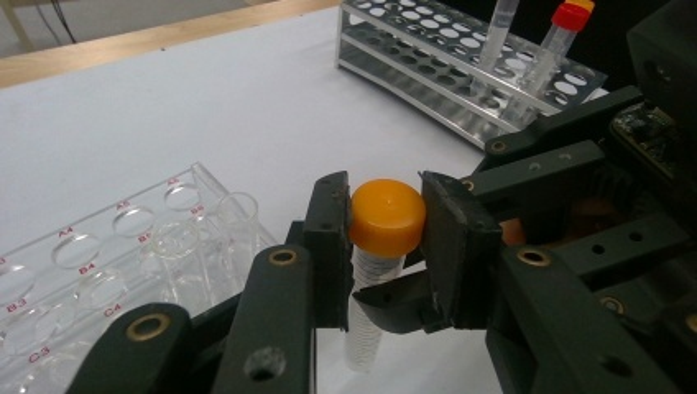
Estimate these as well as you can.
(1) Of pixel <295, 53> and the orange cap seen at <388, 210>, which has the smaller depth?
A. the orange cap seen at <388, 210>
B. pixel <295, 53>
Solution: A.
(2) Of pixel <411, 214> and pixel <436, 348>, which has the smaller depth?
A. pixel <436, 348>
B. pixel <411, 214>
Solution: B.
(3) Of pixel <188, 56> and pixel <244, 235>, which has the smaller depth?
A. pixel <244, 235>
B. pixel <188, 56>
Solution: A.
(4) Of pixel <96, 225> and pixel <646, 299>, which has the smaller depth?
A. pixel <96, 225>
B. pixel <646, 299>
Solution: B.
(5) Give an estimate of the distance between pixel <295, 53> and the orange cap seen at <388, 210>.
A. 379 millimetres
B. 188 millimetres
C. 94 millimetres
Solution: A.
